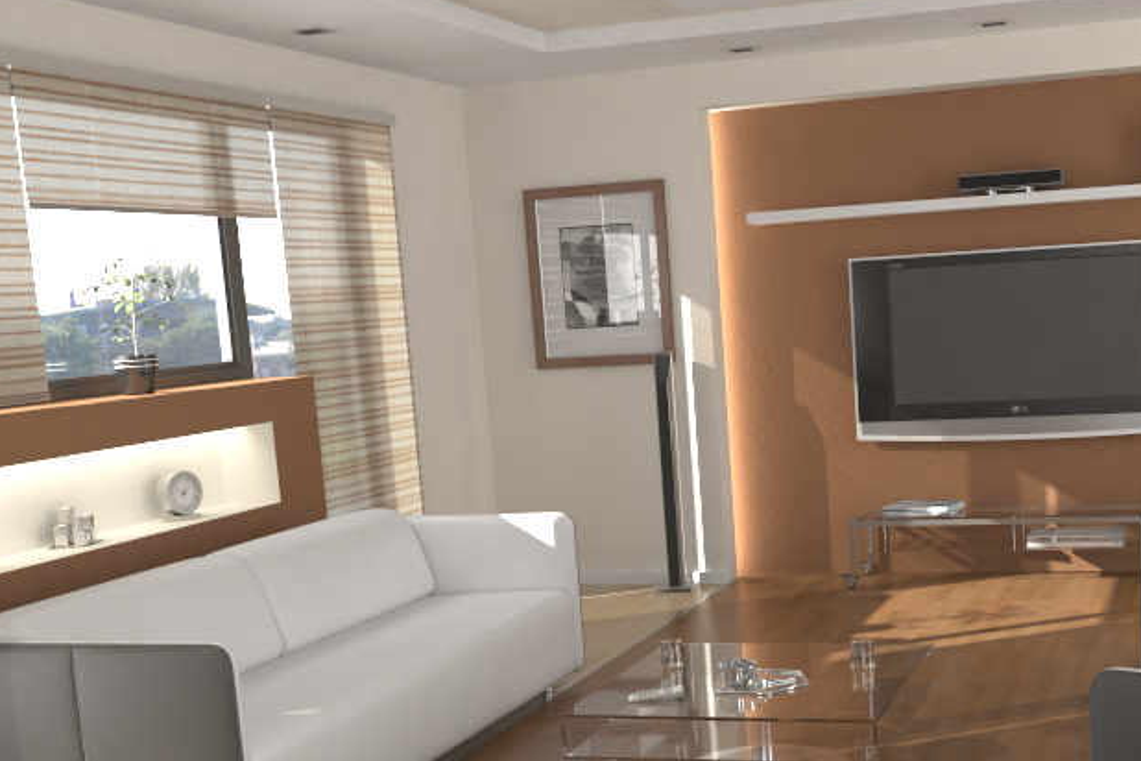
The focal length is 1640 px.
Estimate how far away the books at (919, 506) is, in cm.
784.0
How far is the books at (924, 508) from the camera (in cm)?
784.2
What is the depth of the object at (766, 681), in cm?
479.2
